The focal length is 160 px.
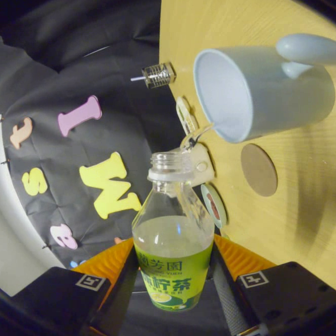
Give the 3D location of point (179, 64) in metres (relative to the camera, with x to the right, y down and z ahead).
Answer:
(0.035, -0.391, 0.433)

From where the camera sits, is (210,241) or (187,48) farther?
(187,48)

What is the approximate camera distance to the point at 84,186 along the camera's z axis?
85.7 cm

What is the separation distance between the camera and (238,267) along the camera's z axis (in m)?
0.072

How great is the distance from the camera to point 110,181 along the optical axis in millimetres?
841

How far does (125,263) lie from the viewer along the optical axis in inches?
3.35

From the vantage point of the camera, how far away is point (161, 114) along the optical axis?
75.1 centimetres

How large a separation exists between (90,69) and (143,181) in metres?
0.818

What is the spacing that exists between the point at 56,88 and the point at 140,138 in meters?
0.713

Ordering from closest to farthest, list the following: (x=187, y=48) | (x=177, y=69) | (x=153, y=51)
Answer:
1. (x=187, y=48)
2. (x=177, y=69)
3. (x=153, y=51)

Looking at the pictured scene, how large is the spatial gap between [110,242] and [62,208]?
1.352 feet

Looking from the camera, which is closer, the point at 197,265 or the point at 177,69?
the point at 197,265

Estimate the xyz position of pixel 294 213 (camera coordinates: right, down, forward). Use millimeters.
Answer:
(183, 77, 175)

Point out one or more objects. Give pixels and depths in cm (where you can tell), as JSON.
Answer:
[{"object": "round brown coaster", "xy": [258, 169]}, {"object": "cup", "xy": [256, 89]}, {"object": "juice bottle", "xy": [172, 231], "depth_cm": 9.0}, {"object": "metal pin", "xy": [156, 76], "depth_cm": 47.7}]

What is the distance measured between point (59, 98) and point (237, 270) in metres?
1.129

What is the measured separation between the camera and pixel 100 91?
0.734 meters

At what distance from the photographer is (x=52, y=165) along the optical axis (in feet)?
2.735

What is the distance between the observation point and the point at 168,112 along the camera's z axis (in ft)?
2.455
